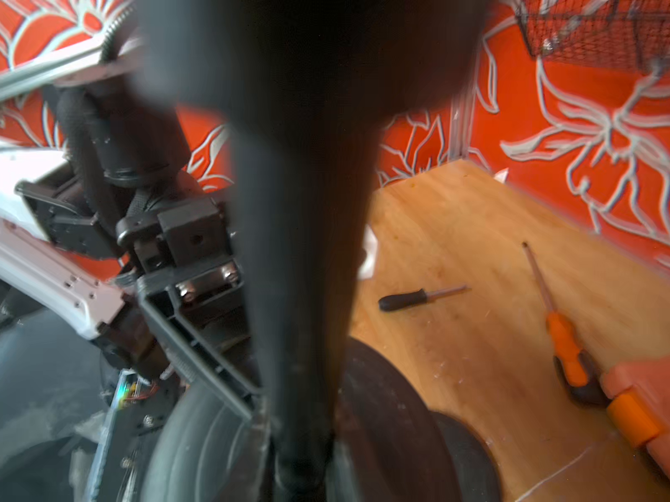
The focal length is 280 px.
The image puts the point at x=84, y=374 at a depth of 48.5 cm.
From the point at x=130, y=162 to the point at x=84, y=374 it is 55.4 cm.
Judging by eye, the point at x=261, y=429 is 7.5 cm from the camera.
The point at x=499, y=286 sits 48.5 cm from the camera.
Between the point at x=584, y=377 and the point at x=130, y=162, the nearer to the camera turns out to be the point at x=130, y=162.
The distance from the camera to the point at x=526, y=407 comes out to 36.4 cm.
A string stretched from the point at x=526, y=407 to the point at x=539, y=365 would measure 5.8 cm.
